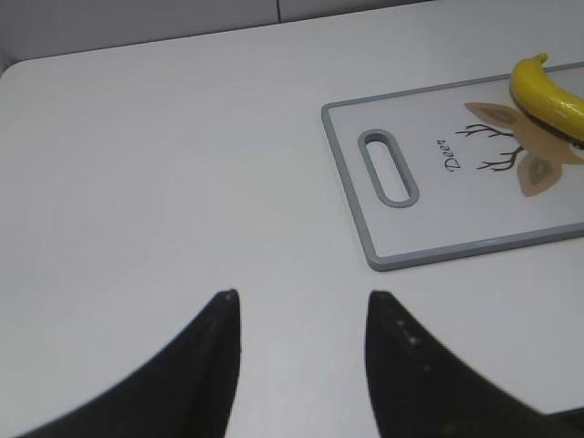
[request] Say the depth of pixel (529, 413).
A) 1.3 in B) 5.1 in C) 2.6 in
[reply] C) 2.6 in
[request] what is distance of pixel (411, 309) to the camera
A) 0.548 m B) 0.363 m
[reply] B) 0.363 m
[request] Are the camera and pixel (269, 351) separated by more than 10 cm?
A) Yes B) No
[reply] A) Yes
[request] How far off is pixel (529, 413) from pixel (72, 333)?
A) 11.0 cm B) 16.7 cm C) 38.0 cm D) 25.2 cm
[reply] C) 38.0 cm
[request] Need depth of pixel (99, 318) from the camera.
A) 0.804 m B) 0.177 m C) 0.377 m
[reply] C) 0.377 m
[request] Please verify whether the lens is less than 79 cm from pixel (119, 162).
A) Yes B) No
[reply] A) Yes
